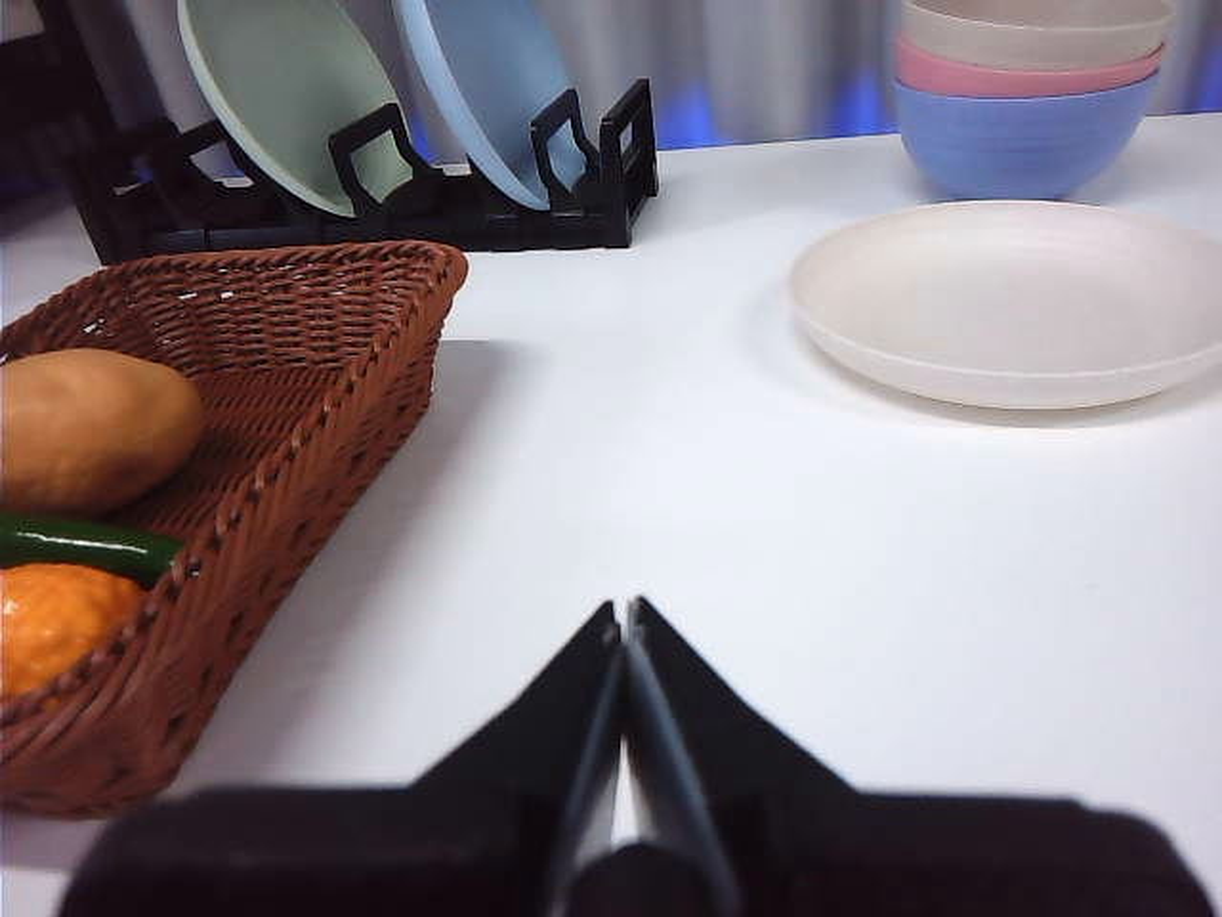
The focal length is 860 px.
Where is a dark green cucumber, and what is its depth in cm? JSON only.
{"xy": [31, 539], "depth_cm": 27.9}
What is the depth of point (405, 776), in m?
0.240
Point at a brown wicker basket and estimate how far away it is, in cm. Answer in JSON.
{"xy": [308, 344], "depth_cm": 42.6}
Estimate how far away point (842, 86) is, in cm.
72.2
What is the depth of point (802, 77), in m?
0.721
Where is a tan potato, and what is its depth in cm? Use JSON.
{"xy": [100, 421], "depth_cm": 30.4}
